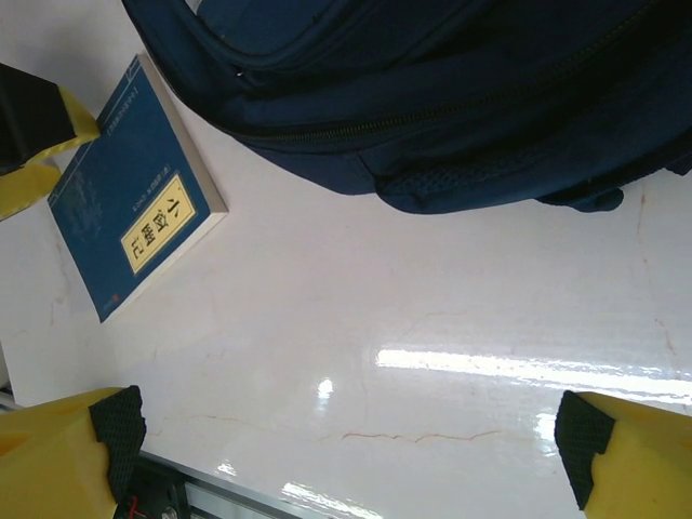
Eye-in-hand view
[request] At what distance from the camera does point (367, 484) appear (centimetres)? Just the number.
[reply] 25.5
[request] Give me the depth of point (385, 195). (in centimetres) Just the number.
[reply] 16.8
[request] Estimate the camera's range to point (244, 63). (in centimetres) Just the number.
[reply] 18.2
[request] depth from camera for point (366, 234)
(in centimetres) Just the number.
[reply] 22.6
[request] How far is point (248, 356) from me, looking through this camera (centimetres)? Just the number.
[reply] 29.0
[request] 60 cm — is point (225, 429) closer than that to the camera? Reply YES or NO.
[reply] YES
